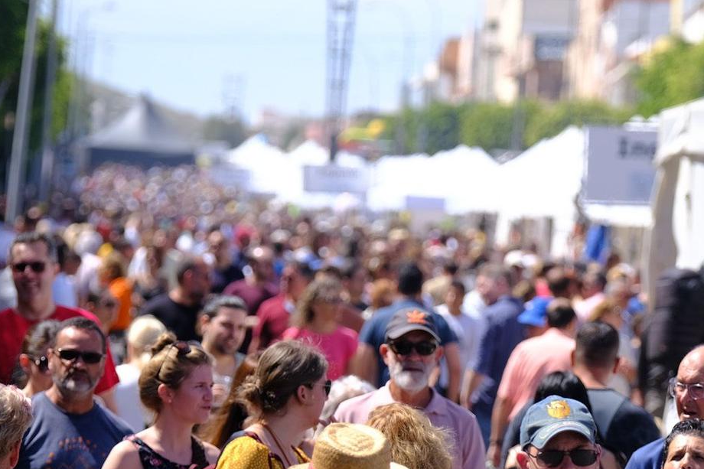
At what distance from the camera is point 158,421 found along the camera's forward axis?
12.9 meters

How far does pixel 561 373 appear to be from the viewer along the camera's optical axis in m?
15.6

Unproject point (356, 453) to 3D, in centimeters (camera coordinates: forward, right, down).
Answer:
(943, 1, 57)

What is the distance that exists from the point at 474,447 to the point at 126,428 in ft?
6.95

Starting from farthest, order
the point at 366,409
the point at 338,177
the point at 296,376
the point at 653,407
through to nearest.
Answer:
the point at 338,177
the point at 653,407
the point at 366,409
the point at 296,376

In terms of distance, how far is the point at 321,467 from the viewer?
9466 mm

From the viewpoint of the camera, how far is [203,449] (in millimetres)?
13202

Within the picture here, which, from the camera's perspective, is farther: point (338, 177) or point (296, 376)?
point (338, 177)

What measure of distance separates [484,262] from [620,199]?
38.2 ft

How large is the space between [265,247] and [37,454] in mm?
31216

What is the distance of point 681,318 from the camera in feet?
71.1

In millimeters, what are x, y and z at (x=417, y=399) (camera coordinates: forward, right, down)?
(15800, 284, 718)

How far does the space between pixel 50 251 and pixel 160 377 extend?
6905 mm

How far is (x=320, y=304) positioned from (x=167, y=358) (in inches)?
368

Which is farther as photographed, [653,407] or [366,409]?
[653,407]

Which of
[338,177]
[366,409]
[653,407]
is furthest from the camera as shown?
[338,177]

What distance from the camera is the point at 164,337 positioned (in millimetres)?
13562

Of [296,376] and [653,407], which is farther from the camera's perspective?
[653,407]

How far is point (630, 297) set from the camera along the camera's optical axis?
3383 cm

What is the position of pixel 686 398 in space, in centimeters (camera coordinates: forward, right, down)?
(1336, 123, 60)

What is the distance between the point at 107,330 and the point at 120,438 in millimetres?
13429

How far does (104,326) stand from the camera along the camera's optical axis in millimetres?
26282

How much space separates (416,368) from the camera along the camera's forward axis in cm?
1564
